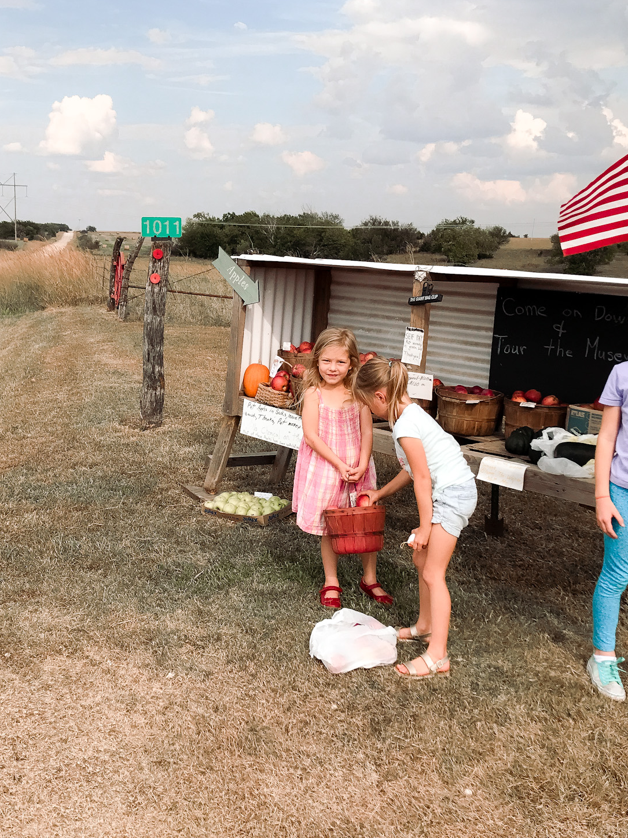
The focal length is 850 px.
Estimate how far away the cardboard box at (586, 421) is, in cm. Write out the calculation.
Opposite edges: (566, 418), (602, 418)
Real size ≈ 20.6 cm
Apparent size = 602 - 566 = 36 px
Distance from the camera = focal length × real size / apparent size = 850 × 20.6 / 36 = 486.4 cm
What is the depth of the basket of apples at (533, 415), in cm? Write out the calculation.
Opposite edges: (504, 414), (567, 405)
Real size ≈ 39.2 cm
Apparent size = √((567 - 504)² + (414 - 405)²) = 64 px
Distance from the camera = focal length × real size / apparent size = 850 × 39.2 / 64 = 520.6 cm
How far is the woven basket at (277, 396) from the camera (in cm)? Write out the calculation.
Opposite edges: (256, 391), (294, 402)
Real size ≈ 29.2 cm
Apparent size = √((294 - 256)² + (402 - 391)²) = 40 px
Distance from the camera = focal length × real size / apparent size = 850 × 29.2 / 40 = 620.5 cm
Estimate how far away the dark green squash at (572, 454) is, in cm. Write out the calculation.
Opposite edges: (554, 450), (594, 456)
Real size ≈ 21.9 cm
Apparent size = √((594 - 554)² + (456 - 450)²) = 40 px
Distance from the camera = focal length × real size / apparent size = 850 × 21.9 / 40 = 465.4 cm
